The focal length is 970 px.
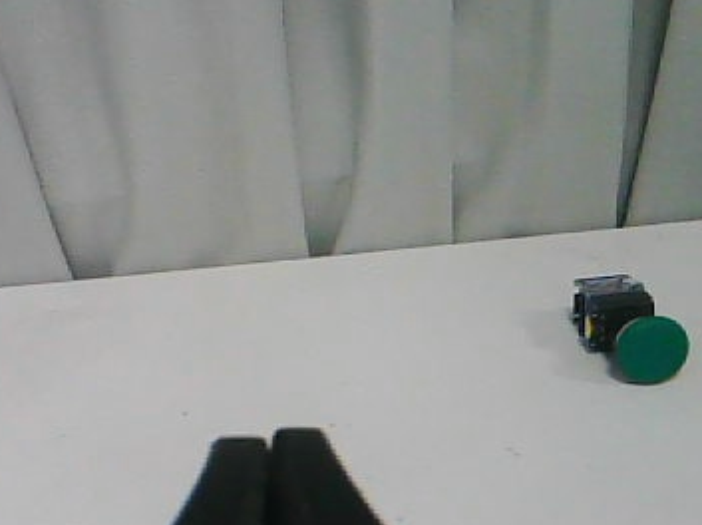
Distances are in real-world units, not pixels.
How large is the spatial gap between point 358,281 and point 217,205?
0.110 m

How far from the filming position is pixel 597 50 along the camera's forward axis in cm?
64.2

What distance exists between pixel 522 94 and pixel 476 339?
0.560 feet

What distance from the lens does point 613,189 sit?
70.4cm

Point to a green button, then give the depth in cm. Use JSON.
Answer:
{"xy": [631, 331], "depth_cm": 52.5}

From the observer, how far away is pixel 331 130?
0.651 meters

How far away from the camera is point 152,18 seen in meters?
0.585

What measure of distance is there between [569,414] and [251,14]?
0.980 ft

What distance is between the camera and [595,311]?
561mm

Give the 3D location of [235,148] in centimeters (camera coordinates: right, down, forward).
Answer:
(-7.6, -7.6, 64.2)

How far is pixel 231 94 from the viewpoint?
2.034ft

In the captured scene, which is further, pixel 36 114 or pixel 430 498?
pixel 36 114

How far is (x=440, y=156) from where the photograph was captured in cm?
66.6

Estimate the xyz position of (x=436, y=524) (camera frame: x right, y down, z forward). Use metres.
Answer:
(0.039, 0.121, 0.454)

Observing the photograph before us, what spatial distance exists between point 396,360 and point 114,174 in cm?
22.8

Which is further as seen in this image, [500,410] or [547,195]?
[547,195]

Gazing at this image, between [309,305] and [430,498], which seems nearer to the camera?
[430,498]

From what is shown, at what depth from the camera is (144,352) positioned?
603 millimetres
